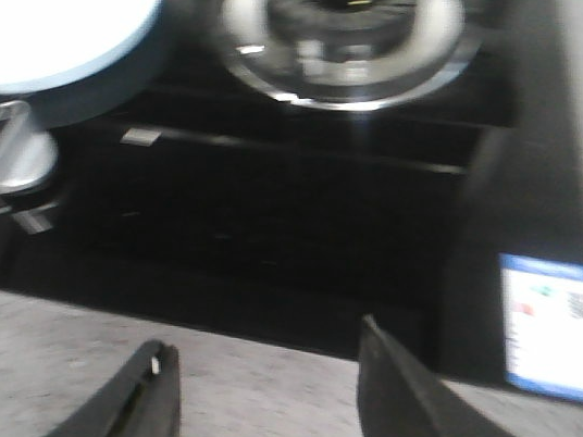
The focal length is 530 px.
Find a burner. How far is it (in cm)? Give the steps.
Position in the image: (332, 46)
Edges: (221, 46), (478, 46)
Apparent size = 478 − 221 = 257 px
Actual size ≈ 16.6 cm
Distance from the camera = focal length × actual size ÷ apparent size = 530 × 16.6 ÷ 257 = 34.2 cm
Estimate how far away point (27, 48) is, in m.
0.364
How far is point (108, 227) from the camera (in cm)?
29.8
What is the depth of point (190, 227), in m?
0.295
